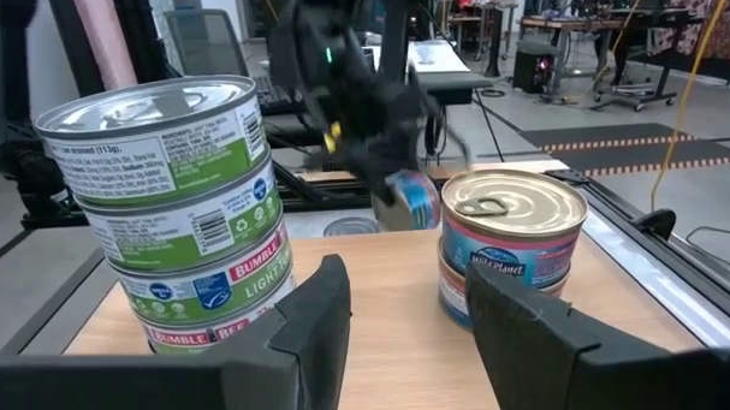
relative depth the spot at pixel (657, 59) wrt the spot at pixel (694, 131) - 46.9 inches.
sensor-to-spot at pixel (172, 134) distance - 5.5 inches.
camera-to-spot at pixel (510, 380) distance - 3.1 inches.
